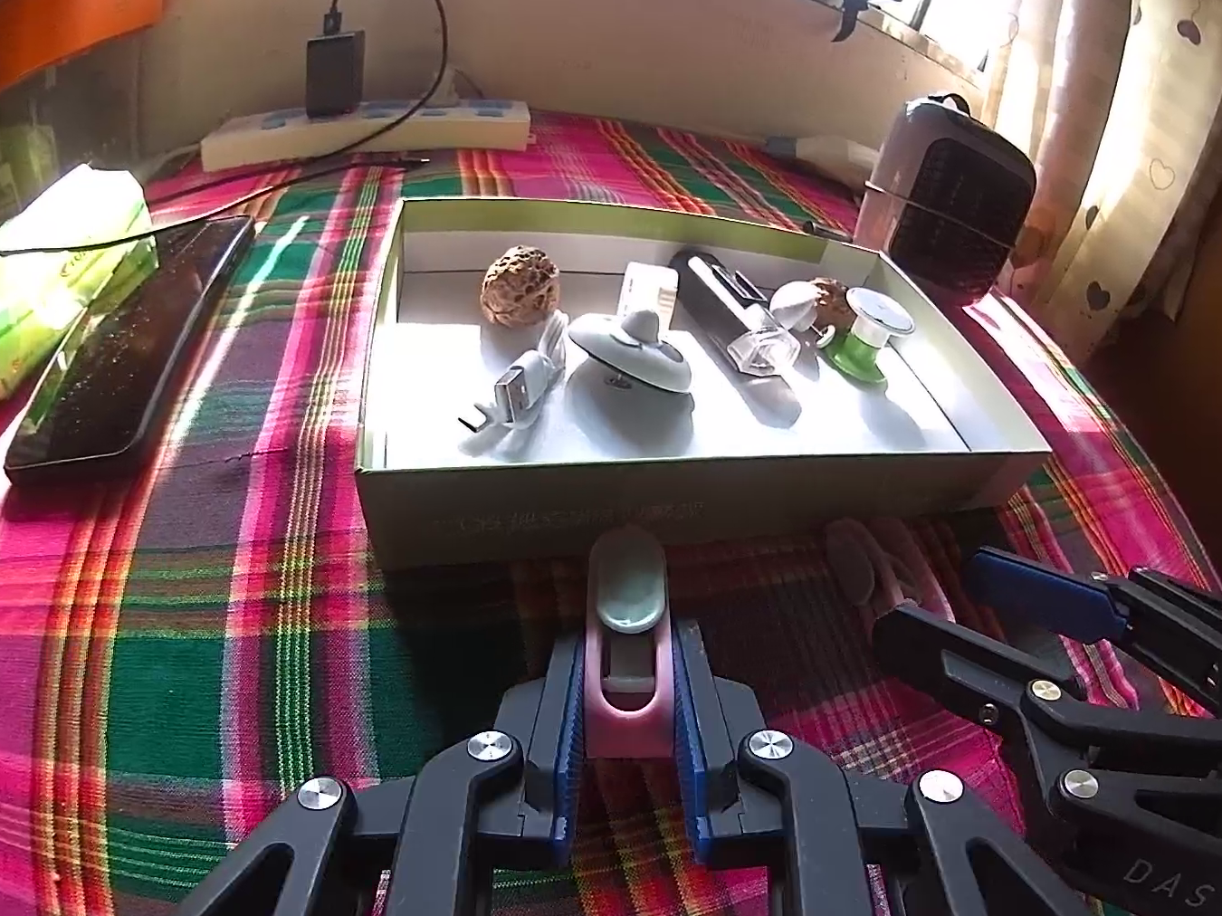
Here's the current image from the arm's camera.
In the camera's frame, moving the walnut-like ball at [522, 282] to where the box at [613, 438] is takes 3.1cm right, 5.5cm down and 0.6cm back.
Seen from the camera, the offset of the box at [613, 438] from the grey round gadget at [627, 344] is 0.5cm left, 2.9cm down and 0.5cm forward.
